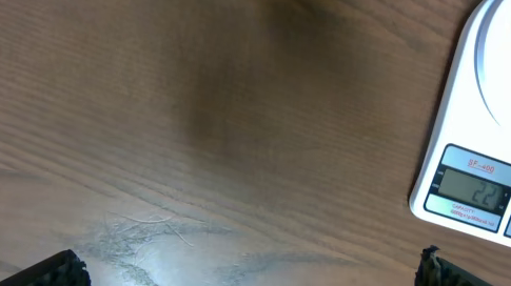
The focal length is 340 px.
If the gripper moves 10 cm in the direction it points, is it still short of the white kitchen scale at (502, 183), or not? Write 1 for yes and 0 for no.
1

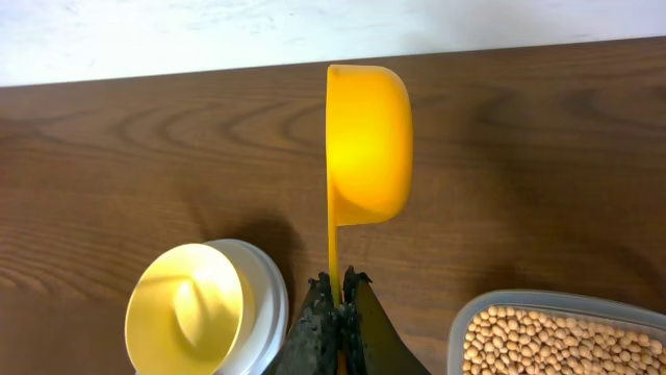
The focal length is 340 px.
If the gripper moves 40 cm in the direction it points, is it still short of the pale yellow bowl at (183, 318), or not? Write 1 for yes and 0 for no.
0

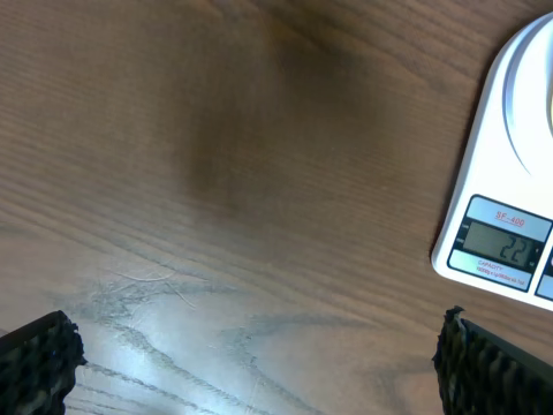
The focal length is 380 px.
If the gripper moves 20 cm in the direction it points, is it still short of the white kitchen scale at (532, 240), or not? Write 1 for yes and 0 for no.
0

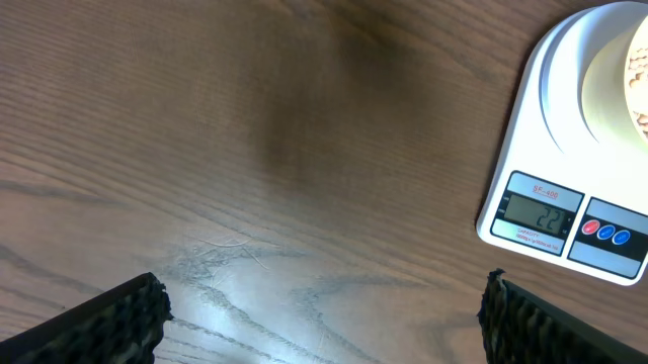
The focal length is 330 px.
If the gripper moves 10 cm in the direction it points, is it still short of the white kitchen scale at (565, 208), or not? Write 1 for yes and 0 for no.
1

